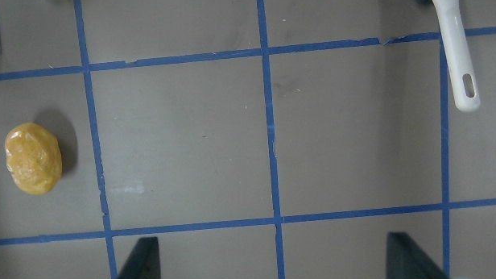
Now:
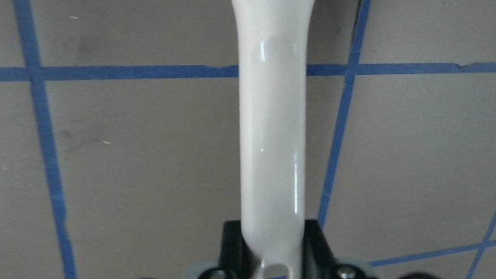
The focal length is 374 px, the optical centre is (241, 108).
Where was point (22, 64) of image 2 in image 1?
[259, 47]
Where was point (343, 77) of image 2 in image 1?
[437, 41]
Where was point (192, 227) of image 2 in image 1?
[350, 153]
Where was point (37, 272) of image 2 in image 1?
[256, 182]
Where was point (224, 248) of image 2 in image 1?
on the gripper
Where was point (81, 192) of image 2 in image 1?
[284, 123]
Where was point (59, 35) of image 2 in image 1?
[277, 29]
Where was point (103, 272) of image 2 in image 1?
[294, 187]
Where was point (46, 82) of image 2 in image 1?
[269, 55]
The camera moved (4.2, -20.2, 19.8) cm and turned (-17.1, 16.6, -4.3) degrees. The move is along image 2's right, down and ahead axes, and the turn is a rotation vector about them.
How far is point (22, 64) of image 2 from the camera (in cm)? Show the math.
Match in image 1: (259, 47)
Lens distortion: small
With the camera's turn undone = (259, 47) rotated by (17.1, -16.6, 4.3) degrees = (154, -84)
Disparity in y = -84 − 64 = -148 px
Pixels from centre = -84 − 108 = -192 px
Depth = (focal length × move down − pixels from centre × move ahead) ÷ disparity = (374 × (-20.2) − (-192) × 19.8) ÷ (-148) = (-7554.8 − (-3801.6)) ÷ (-148) = -3753.2 ÷ (-148) = 25.4 cm
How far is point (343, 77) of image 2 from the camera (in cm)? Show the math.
Match in image 1: (437, 41)
Lens distortion: small
With the camera's turn undone = (437, 41) rotated by (17.1, -16.6, 4.3) degrees = (333, -59)
Disparity in y = -59 − 77 = -136 px
Pixels from centre = -59 − 108 = -167 px
Depth = (focal length × move down − pixels from centre × move ahead) ÷ disparity = (374 × (-20.2) − (-167) × 19.8) ÷ (-136) = (-7554.8 − (-3306.6)) ÷ (-136) = -4248.2 ÷ (-136) = 31.2 cm
